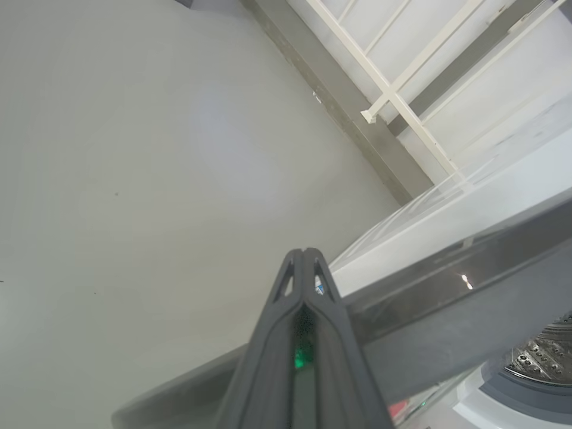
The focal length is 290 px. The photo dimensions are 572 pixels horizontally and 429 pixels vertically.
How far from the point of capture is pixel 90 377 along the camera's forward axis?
1.655 feet

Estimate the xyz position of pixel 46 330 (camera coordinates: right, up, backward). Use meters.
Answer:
(-0.414, -0.201, -0.495)

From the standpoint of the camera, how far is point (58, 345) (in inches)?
19.55

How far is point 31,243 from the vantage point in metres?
0.533

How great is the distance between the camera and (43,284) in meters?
0.520

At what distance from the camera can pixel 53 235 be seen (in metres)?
0.561

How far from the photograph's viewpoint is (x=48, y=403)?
45.5 cm

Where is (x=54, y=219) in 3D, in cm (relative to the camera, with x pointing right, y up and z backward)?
(-44.9, -1.0, -57.2)

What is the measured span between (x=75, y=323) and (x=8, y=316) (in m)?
0.099

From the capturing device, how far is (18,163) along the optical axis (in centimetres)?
56.8

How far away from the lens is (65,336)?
1.668 ft

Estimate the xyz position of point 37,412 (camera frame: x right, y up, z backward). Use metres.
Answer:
(-0.398, -0.314, -0.442)

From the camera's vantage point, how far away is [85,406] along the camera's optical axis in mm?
483
